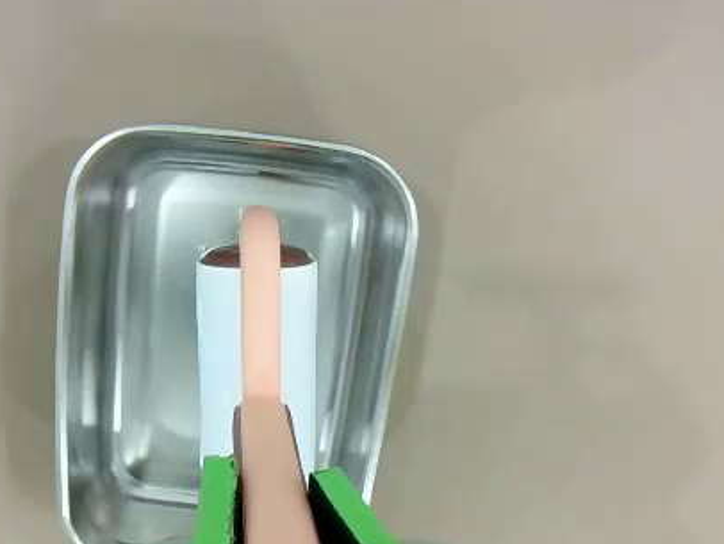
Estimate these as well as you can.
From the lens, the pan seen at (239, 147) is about 0.24 meters away.
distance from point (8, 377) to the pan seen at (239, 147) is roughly 0.16 meters
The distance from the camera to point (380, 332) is 0.25 meters.
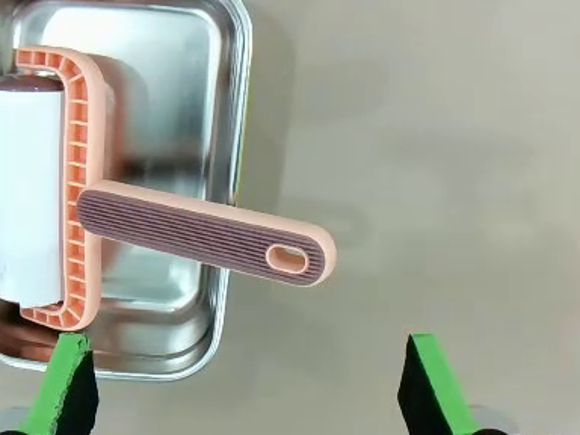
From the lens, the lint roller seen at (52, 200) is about 0.23 meters away.
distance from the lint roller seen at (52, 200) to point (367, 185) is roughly 0.16 meters
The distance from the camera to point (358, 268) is 0.30 meters.
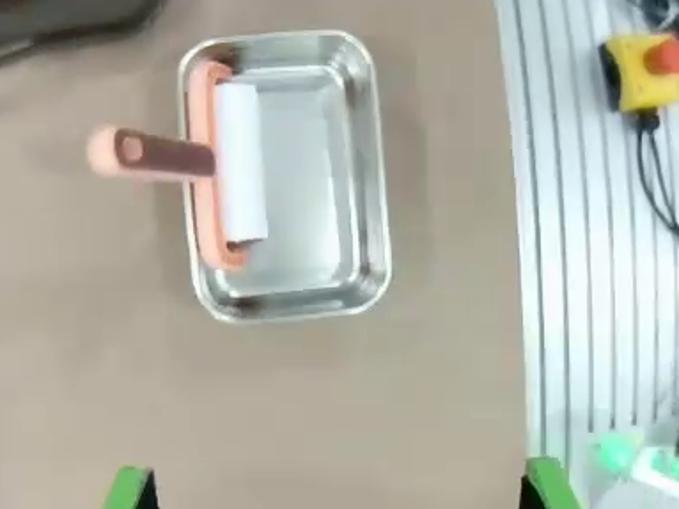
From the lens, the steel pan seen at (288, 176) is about 0.46 meters away.
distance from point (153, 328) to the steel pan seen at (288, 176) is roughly 0.14 meters
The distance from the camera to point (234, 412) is 0.45 meters.
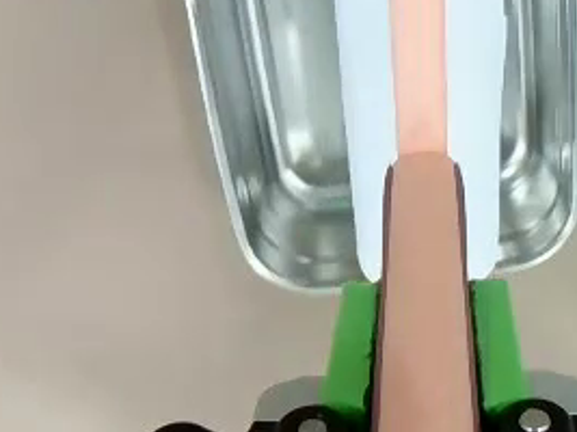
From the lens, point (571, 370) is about 0.38 meters away.
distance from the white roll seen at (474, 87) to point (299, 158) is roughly 0.15 meters
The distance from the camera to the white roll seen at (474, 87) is 0.18 meters.
